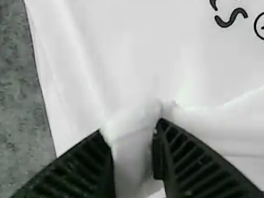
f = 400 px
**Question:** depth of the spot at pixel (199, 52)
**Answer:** Approximately 15.3 cm

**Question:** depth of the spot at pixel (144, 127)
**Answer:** Approximately 12.8 cm

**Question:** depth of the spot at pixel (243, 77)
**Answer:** Approximately 15.1 cm

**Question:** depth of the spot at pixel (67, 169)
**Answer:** Approximately 10.5 cm

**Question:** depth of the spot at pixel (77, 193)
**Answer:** Approximately 9.8 cm

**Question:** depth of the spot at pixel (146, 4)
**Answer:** Approximately 15.4 cm

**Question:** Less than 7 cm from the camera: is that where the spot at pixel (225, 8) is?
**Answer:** No

